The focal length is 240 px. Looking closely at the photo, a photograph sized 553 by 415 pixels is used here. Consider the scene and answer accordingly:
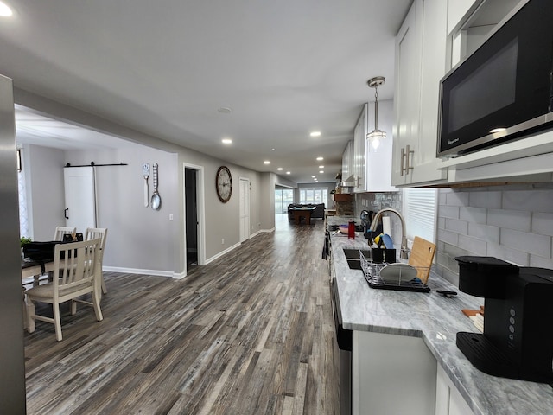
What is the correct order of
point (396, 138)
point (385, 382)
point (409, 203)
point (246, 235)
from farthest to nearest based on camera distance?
point (246, 235)
point (409, 203)
point (396, 138)
point (385, 382)

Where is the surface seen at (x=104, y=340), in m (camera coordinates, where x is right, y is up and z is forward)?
(-1.76, -1.36, 2.47)

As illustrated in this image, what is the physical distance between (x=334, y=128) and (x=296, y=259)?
3.07m

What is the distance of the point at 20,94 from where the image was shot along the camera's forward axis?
79.4 inches

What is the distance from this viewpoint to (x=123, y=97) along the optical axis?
2.22m

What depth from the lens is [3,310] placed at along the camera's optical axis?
846mm

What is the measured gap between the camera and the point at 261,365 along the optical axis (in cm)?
207

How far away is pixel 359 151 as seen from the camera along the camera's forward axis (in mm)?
2928

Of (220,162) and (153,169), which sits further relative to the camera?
(220,162)

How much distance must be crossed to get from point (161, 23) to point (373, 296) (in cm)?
186

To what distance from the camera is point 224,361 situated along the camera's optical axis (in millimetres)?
2113

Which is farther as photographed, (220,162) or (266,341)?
(220,162)

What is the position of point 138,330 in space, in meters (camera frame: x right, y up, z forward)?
(-1.50, -1.34, 2.63)

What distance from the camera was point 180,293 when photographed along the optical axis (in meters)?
3.67

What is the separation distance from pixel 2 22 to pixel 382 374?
2.54 metres

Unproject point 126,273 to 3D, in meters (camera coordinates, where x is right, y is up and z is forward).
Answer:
(-2.88, -1.27, 4.65)

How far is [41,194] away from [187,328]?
410 cm

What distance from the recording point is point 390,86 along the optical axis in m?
2.05

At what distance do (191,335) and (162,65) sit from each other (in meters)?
2.48

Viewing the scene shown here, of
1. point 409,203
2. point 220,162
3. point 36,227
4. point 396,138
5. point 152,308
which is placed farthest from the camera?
point 220,162

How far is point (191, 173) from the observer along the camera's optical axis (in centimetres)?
625

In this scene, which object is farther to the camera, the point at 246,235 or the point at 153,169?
the point at 246,235

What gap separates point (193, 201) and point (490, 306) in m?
6.17
